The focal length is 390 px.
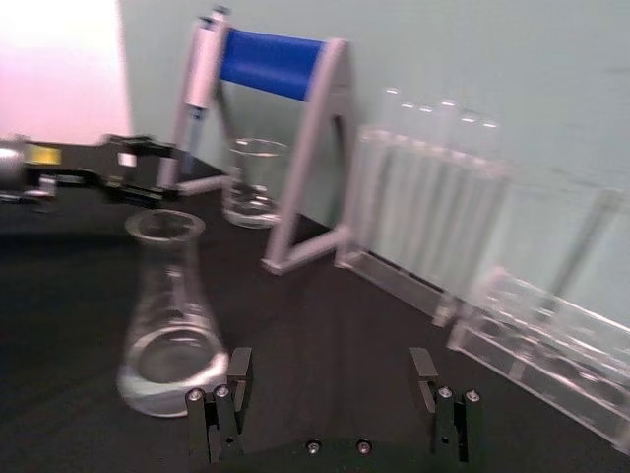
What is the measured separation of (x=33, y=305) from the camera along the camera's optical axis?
384mm

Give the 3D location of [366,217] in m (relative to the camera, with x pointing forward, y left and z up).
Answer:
(0.512, -0.071, 0.026)

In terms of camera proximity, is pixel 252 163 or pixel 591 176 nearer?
pixel 591 176

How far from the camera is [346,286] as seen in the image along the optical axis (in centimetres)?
47.9

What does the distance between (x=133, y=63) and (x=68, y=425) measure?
0.95m

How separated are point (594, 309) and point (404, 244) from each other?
0.721ft

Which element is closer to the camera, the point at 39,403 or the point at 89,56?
the point at 39,403

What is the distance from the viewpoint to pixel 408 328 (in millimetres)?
421

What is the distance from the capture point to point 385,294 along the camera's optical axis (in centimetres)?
47.2

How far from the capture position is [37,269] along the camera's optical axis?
43.7cm

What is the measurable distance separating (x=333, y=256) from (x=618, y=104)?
0.34 meters

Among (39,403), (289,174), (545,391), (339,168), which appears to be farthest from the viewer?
(339,168)

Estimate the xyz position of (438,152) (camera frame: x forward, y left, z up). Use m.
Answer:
(0.398, -0.130, 0.087)

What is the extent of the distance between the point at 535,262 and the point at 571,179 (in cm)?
9.4

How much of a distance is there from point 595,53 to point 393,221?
0.27 m

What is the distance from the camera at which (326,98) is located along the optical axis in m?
0.43

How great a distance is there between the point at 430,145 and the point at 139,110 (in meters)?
0.89

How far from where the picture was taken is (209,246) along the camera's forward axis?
527mm

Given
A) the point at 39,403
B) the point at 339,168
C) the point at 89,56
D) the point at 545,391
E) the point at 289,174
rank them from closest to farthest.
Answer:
1. the point at 39,403
2. the point at 545,391
3. the point at 289,174
4. the point at 339,168
5. the point at 89,56

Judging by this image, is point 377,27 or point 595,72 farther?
point 377,27

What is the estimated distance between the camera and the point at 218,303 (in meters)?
0.42

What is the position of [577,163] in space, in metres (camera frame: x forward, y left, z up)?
(0.359, -0.248, 0.069)

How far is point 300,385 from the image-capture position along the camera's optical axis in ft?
1.11
